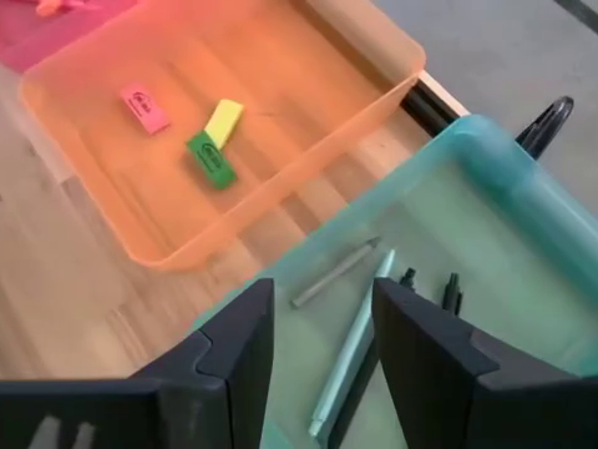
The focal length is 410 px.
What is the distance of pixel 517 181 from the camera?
301 mm

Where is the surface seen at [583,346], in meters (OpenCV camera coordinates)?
(0.213, 0.091, 0.303)

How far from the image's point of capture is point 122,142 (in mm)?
349

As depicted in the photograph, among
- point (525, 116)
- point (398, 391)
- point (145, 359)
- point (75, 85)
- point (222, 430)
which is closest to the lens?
point (222, 430)

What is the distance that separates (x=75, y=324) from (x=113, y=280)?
4.3cm

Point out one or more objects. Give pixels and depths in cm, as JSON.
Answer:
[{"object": "erasers", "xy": [214, 160], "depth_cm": 33.1}]

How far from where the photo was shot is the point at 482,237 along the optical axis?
1.073ft

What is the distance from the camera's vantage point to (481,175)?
32.7 cm

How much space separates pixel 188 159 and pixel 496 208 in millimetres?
260

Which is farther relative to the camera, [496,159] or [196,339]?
[496,159]

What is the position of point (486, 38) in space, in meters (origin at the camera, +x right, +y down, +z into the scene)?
(0.670, -0.666, 1.447)

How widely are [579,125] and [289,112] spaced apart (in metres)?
1.38

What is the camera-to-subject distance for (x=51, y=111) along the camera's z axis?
323 mm

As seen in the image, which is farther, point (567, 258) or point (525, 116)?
point (525, 116)

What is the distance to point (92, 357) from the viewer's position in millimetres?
297

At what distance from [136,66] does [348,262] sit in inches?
10.12

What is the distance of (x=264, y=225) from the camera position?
33.0 cm

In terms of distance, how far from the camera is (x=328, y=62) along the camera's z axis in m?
0.37
